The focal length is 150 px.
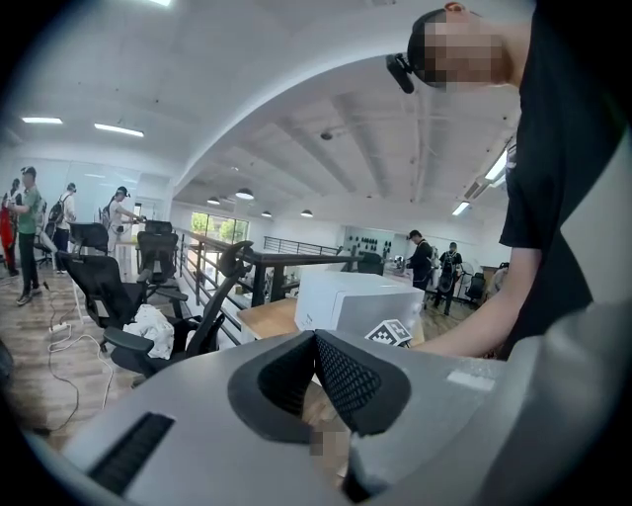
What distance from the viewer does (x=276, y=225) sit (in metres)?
6.065

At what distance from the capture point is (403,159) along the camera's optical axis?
2.985 m

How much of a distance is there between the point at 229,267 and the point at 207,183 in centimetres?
690.7

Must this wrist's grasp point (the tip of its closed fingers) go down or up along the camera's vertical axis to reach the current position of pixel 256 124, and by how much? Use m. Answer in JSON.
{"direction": "up", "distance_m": 1.285}

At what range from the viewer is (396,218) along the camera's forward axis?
488.3 cm

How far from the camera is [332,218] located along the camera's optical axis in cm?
559.9

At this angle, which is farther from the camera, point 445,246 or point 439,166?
point 445,246

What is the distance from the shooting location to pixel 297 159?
3.860 metres

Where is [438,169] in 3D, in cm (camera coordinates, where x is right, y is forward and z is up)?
(301.8, 276.5, 210.7)

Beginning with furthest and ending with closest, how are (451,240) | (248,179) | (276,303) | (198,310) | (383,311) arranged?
1. (248,179)
2. (451,240)
3. (198,310)
4. (276,303)
5. (383,311)

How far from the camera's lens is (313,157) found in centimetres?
353.6

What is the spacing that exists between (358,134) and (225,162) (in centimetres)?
407.7

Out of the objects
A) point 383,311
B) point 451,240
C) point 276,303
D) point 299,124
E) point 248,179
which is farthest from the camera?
point 248,179

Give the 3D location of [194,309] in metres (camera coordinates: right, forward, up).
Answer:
(-1.571, 1.544, -0.707)

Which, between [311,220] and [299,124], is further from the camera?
[311,220]

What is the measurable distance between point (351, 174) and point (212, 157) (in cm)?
390.2

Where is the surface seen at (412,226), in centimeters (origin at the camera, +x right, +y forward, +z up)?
(337.9, 469.1, 99.2)

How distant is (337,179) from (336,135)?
194.7cm

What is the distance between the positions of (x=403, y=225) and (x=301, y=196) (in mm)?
4115

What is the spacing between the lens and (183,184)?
2871 mm

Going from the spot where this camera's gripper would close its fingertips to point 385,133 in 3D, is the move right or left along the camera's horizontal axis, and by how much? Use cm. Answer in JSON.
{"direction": "right", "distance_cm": 139.1}

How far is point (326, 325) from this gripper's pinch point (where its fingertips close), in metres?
0.343

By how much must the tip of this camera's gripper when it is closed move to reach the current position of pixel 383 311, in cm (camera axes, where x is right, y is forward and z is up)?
(21.3, 33.9, -13.3)

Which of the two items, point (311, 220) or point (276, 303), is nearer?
point (276, 303)

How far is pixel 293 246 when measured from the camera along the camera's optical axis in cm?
591.9

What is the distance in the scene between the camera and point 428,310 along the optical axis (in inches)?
121.30

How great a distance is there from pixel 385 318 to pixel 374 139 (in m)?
3.622
